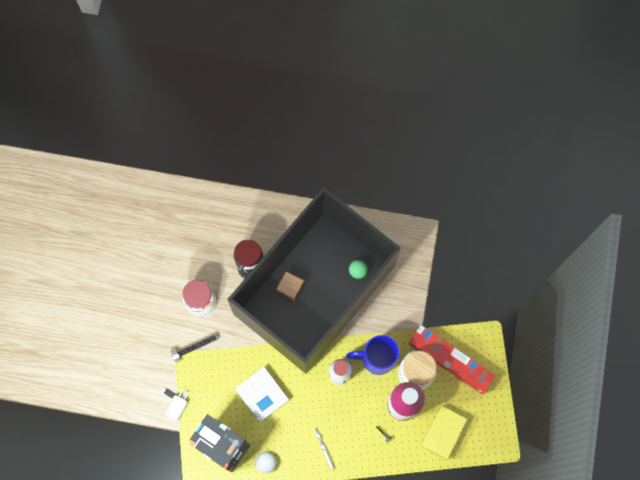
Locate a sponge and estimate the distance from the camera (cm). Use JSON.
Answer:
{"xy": [444, 432], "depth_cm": 217.8}

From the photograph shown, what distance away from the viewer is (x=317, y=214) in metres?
2.266

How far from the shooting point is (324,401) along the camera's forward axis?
2221 millimetres

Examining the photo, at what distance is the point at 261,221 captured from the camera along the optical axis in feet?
7.603

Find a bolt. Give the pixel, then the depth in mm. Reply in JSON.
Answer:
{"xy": [188, 350], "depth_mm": 2226}

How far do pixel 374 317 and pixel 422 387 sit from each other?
19.1 centimetres

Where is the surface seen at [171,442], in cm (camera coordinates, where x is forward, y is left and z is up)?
(296.1, 41.2, -56.2)

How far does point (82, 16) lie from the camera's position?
3.281m

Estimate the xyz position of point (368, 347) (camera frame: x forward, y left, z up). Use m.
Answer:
(2.239, -0.102, -0.226)

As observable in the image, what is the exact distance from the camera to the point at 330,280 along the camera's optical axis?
2282 millimetres

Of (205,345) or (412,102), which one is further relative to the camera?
(412,102)

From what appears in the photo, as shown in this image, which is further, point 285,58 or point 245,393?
point 285,58

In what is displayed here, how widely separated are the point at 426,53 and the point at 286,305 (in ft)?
4.191

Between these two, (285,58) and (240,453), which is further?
(285,58)

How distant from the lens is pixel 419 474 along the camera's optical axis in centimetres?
294.2

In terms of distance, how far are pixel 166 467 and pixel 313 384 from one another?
886mm

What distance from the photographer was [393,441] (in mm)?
2201

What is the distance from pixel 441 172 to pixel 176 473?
115.3cm

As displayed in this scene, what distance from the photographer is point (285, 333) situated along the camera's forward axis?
7.392 ft
